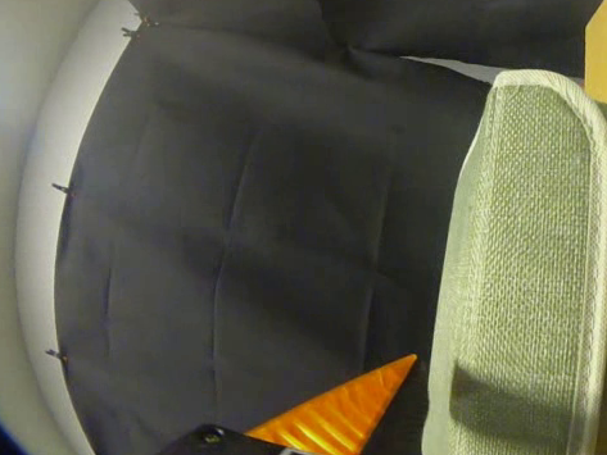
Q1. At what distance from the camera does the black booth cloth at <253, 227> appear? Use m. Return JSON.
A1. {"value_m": 1.054}

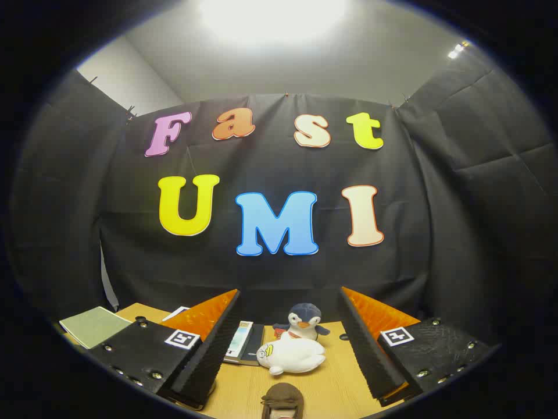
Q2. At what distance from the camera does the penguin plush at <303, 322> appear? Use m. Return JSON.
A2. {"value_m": 0.452}

